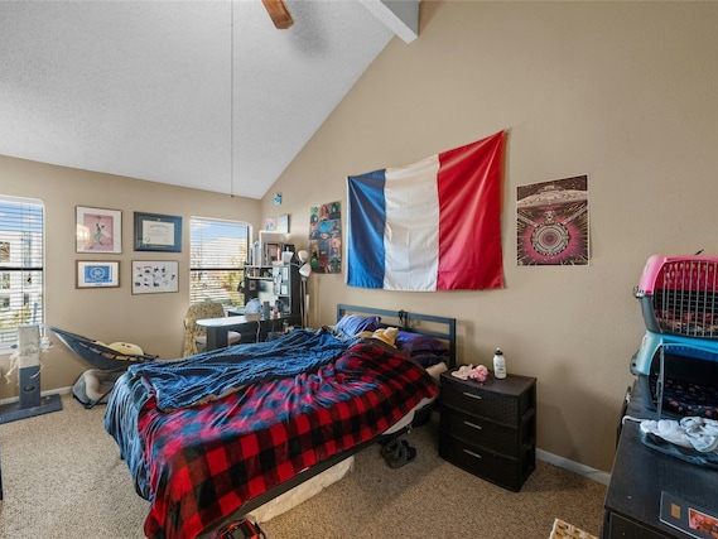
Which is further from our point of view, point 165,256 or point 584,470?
point 165,256

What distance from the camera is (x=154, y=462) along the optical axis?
133 cm

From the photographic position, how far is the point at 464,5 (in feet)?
8.17

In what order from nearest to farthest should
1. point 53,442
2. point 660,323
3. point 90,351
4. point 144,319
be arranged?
point 660,323
point 53,442
point 90,351
point 144,319

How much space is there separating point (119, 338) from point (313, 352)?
2678mm

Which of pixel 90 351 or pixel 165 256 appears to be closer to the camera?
pixel 90 351

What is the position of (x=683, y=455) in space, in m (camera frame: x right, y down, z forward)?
(1.02, 0.58, 0.98)

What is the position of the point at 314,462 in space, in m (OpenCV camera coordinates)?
(-0.22, 0.96, 1.58)

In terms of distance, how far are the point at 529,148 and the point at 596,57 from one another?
23.2 inches

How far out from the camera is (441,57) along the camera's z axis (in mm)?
2641

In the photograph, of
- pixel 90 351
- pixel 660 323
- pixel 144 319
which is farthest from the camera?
pixel 144 319

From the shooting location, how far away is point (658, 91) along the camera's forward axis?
1731mm

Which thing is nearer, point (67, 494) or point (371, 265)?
point (67, 494)

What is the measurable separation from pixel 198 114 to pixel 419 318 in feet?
9.66

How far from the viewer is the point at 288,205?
14.1 feet

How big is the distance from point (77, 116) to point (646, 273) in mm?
4369

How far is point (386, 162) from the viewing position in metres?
3.05

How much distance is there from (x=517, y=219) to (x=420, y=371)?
129 centimetres

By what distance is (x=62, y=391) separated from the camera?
11.2 feet

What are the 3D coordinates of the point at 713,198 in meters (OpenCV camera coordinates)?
(1.81, -0.36, 1.60)

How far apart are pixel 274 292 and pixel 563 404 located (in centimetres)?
326

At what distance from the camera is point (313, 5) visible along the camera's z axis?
257 centimetres

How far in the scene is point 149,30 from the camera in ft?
7.91
